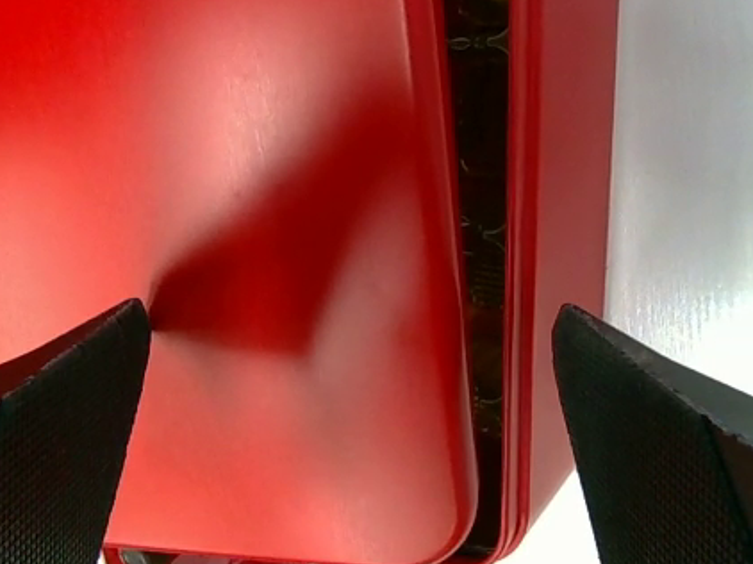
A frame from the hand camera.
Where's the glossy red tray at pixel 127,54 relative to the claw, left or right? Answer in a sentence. From the hand's current position, the glossy red tray at pixel 127,54 is to the left.
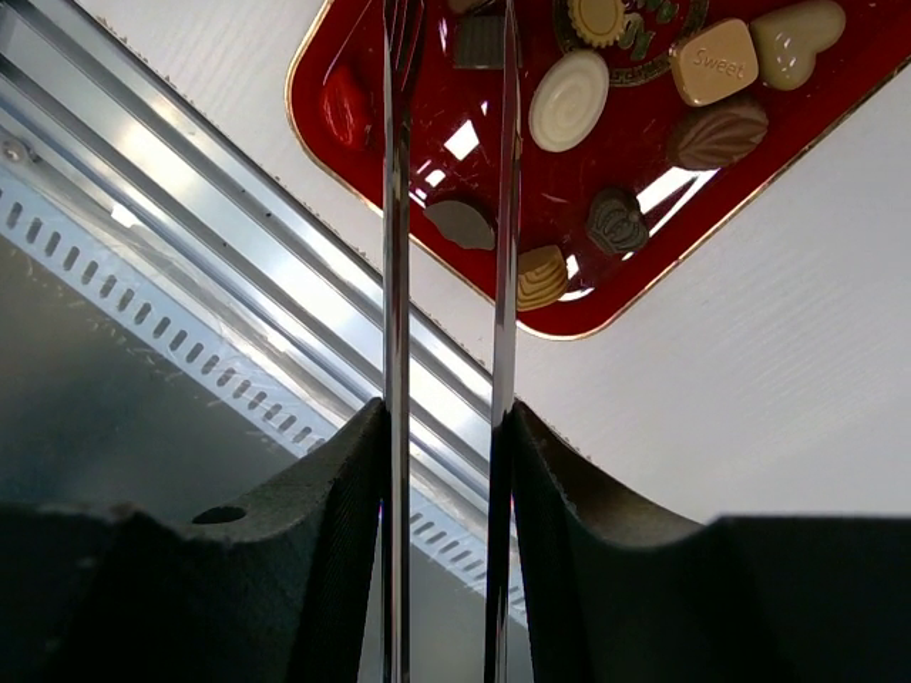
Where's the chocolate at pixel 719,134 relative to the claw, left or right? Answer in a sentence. From the hand's current position, the chocolate at pixel 719,134 is to the right.
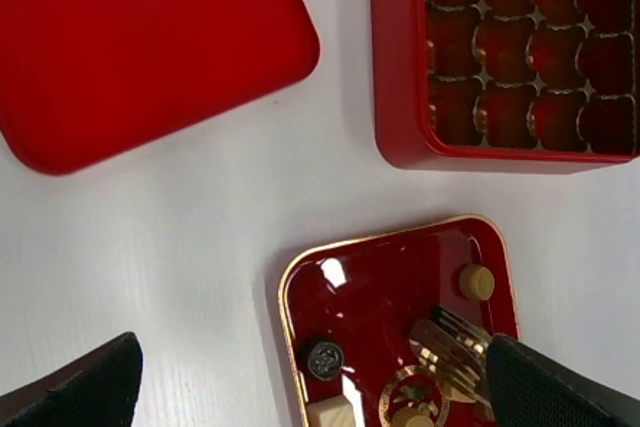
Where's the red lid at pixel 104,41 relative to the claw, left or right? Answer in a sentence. From the hand's current position, the red lid at pixel 104,41 is to the left.
